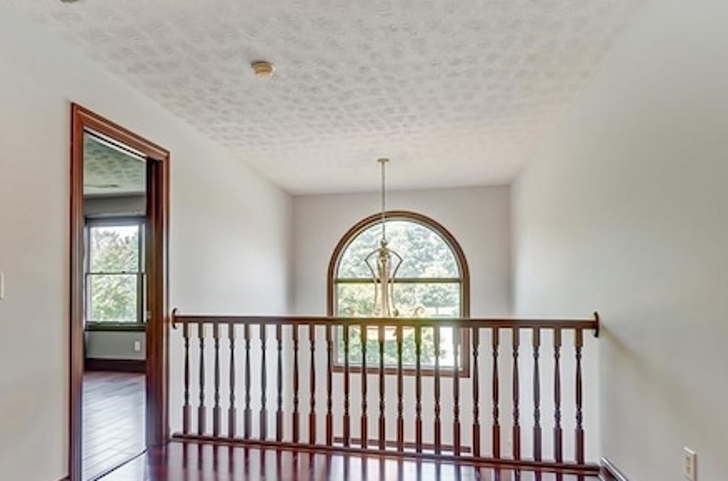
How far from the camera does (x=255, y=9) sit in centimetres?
218

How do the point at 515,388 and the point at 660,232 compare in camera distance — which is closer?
the point at 660,232

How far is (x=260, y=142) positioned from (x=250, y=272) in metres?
1.38

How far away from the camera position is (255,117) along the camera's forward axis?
3484mm

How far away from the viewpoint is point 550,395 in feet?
13.2

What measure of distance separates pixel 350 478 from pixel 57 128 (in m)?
2.37

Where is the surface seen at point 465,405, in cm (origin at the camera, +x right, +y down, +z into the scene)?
(118, 195, 575)

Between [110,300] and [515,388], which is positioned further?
[110,300]

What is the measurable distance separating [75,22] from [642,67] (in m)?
2.57

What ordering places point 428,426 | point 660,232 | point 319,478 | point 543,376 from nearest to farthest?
1. point 660,232
2. point 319,478
3. point 543,376
4. point 428,426

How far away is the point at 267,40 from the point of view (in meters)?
2.46

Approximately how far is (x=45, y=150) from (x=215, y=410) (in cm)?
195

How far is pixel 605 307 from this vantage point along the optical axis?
110 inches

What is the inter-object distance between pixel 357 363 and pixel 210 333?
2.70 meters

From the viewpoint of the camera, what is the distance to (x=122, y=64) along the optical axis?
263 cm

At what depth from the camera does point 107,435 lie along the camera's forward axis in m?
3.35

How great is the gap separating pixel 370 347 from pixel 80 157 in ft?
14.3

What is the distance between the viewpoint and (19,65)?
2135 millimetres

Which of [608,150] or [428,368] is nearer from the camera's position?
[608,150]

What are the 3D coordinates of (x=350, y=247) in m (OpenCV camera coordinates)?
(-0.19, 0.10, 6.24)

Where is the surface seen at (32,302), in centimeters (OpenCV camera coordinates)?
(-154, 29, 212)

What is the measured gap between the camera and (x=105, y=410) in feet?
13.6

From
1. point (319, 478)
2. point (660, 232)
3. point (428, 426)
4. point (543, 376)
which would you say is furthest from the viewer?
point (428, 426)
